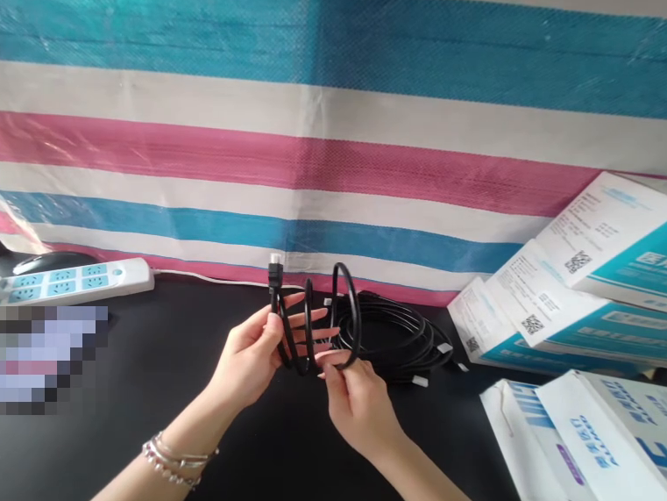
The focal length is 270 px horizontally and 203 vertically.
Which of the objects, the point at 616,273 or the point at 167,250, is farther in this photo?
the point at 167,250

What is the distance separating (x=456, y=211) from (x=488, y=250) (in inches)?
3.93

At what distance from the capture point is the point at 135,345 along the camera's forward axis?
1.201 ft

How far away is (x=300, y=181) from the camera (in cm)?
34.9

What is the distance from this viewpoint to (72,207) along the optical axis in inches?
14.74

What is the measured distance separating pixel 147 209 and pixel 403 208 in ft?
1.195

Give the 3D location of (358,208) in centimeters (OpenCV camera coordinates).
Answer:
(3.0, -7.5, 38.5)

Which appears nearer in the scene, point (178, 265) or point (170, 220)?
point (170, 220)

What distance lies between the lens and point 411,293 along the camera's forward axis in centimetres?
51.1

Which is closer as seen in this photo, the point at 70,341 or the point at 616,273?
the point at 616,273

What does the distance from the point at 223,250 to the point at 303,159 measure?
0.788ft

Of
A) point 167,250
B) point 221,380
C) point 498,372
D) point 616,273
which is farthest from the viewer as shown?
point 167,250

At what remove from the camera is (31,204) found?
1.210ft

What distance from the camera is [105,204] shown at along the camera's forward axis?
371 mm

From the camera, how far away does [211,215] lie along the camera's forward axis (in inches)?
15.19

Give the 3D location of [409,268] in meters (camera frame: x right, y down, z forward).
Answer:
(0.123, 0.041, 0.480)

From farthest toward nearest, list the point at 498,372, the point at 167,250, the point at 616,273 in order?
1. the point at 167,250
2. the point at 498,372
3. the point at 616,273

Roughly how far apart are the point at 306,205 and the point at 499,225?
0.839 ft

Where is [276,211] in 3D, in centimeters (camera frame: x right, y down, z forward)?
(-8.0, -7.1, 37.7)

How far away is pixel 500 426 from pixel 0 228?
3.278 ft

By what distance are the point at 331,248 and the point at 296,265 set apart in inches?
2.89

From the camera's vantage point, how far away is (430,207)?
385 millimetres

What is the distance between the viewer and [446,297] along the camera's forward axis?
20.37 inches
